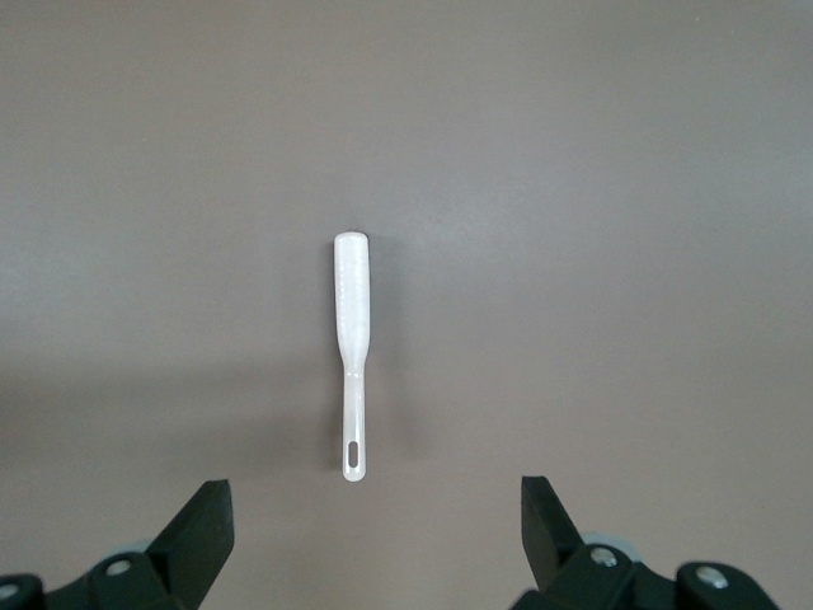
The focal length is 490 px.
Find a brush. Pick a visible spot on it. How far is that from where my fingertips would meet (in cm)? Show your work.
Where the fingertips would meet: at (377, 486), depth: about 16.4 cm
Brush: at (352, 333), depth: about 56.4 cm
Ahead = object depth - fingertip depth = 56.4 - 16.4 = 40.0 cm
Right of the fingertips: about -5.5 cm
Down from the fingertips: about -2.9 cm
Distance = sqrt(ahead^2 + right^2 + down^2) = sqrt(40.0^2 + (-5.5)^2 + (-2.9)^2) = 40.5 cm
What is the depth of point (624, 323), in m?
0.63
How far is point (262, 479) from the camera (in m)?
0.61
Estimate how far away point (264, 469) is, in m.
0.61
